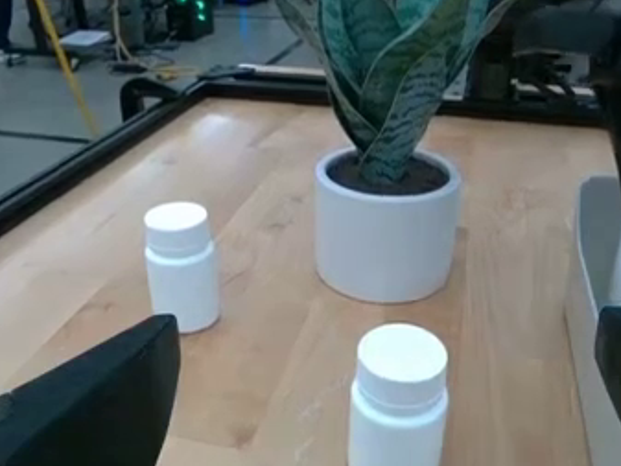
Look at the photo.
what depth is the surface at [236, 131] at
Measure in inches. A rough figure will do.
26 in
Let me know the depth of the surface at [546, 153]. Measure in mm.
618 mm
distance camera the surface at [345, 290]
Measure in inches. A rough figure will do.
16 in
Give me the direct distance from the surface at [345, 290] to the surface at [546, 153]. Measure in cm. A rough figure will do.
34 cm
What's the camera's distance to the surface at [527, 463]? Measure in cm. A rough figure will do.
27 cm
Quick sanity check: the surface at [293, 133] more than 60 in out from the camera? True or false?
False
